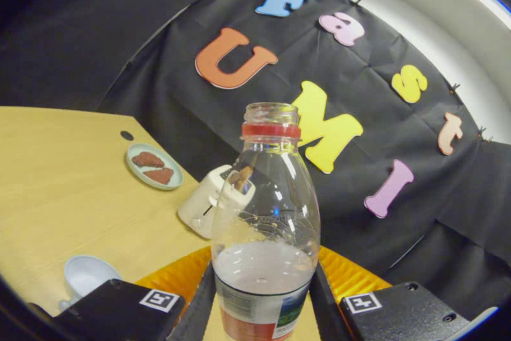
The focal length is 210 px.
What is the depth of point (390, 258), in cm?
88.6
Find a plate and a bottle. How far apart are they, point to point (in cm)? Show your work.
Plate: pixel (137, 147), depth: about 57.4 cm
Bottle: pixel (265, 231), depth: about 9.1 cm
Offset in the image plane: about 41.2 cm
Depth offset = 57.4 - 9.1 = 48.3 cm
Total distance = sqrt(offset in the image plane^2 + depth offset^2) = sqrt(41.2^2 + 48.3^2) = 63.5 cm
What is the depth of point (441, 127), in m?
0.821
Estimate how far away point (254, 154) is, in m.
0.100
